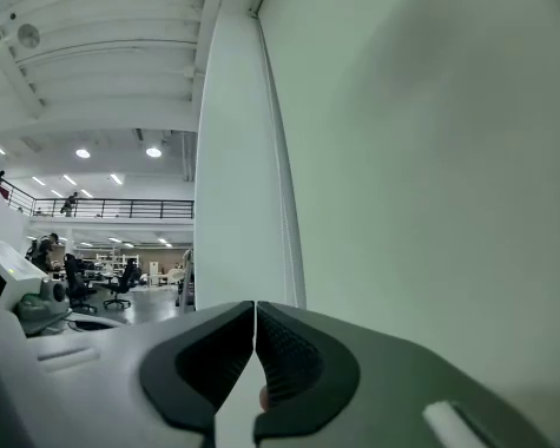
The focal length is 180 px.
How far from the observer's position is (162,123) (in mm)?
1382

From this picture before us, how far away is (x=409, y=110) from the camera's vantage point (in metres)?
0.167

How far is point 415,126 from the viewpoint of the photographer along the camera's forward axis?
16.6 centimetres

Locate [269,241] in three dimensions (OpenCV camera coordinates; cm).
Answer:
(-2.1, 3.5, 35.9)

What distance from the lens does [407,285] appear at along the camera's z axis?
0.593 feet

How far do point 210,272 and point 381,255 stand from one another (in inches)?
10.59

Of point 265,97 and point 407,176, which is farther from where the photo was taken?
point 265,97

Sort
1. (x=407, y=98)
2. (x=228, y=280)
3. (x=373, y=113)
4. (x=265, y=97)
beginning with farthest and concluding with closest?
1. (x=265, y=97)
2. (x=228, y=280)
3. (x=373, y=113)
4. (x=407, y=98)

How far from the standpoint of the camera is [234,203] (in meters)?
0.345

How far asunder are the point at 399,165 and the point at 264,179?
26.6cm

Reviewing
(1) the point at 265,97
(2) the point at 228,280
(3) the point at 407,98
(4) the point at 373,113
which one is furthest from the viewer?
(1) the point at 265,97

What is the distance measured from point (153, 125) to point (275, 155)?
5.674 feet

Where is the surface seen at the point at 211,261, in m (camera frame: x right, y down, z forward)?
(-0.121, 0.068, 0.301)

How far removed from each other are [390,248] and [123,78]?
2150 mm

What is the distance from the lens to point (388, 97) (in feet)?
0.619

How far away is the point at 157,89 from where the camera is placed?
1193mm

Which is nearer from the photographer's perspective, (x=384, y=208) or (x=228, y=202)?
(x=384, y=208)

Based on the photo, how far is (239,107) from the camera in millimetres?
407

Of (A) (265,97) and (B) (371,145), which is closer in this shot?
(B) (371,145)

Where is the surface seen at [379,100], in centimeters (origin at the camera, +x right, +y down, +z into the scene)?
(14.1, -16.7, 20.3)

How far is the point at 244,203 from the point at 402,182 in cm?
27.3

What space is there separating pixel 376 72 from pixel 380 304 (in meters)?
0.317

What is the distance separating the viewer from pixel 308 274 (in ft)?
1.134
